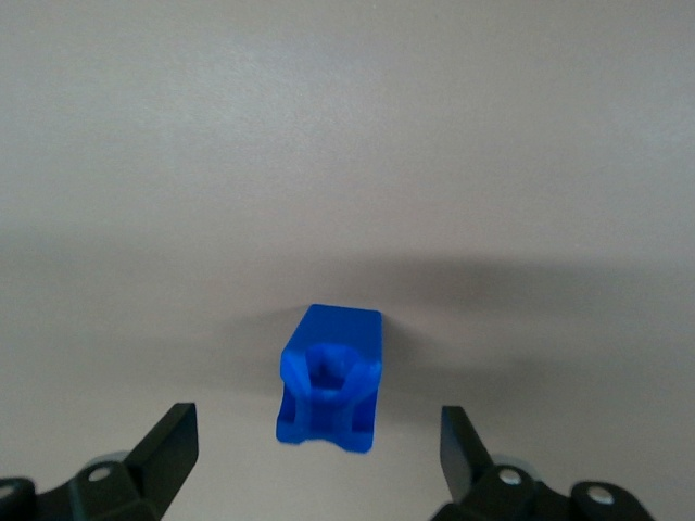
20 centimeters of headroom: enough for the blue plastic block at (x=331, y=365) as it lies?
yes

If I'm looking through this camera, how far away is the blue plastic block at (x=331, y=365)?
It's 19.2 centimeters away.

